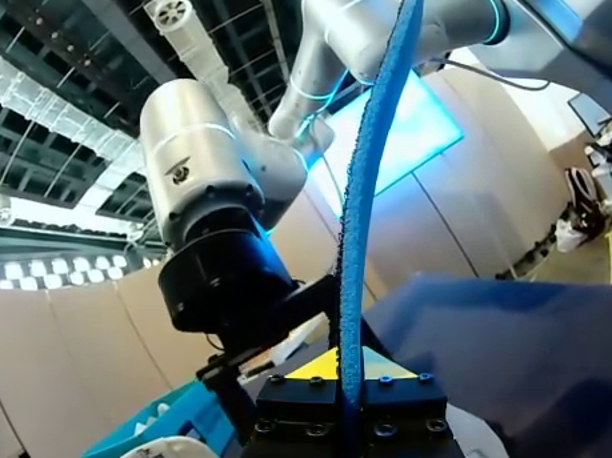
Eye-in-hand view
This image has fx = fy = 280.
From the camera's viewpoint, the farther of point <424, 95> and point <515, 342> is point <424, 95>.
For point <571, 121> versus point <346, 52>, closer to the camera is point <346, 52>.
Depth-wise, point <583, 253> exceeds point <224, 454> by 861 mm.
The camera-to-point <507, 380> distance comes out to 200 mm.
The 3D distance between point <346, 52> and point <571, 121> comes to 2749 mm.
